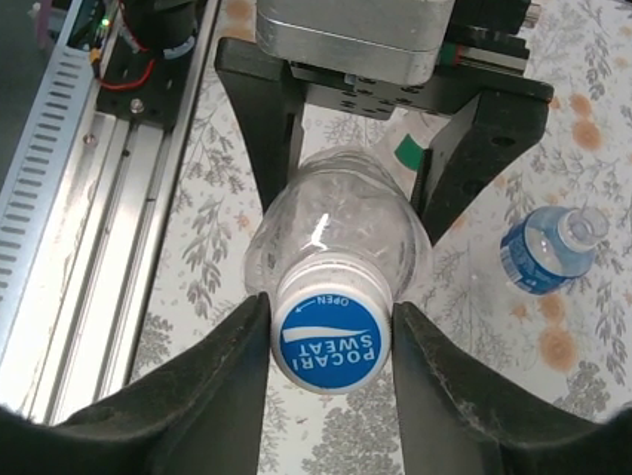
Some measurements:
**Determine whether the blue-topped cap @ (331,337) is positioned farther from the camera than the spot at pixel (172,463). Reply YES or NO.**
YES

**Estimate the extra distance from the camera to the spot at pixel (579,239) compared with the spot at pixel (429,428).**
I'd say 13.4 inches.

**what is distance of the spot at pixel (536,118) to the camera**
It's roughly 6.9 inches from the lens.

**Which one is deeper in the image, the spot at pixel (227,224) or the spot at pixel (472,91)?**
The spot at pixel (227,224) is more distant.

